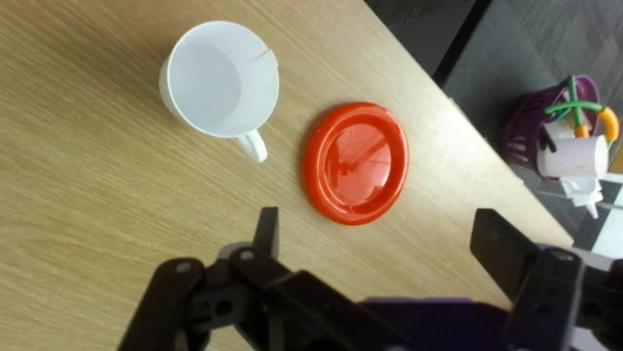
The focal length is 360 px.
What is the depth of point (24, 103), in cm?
24.3
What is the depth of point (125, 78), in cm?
27.0
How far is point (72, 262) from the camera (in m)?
0.271
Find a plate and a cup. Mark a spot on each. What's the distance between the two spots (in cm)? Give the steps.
Plate: pixel (357, 164), depth ≈ 38.8 cm
Cup: pixel (219, 83), depth ≈ 29.8 cm
Gap across the image ≈ 14.2 cm
Depth gap = 38.8 − 29.8 = 9.0 cm
Straight-line distance = √(gap across the image² + depth gap²) = √(14.2² + 9.0²) = 16.8 cm
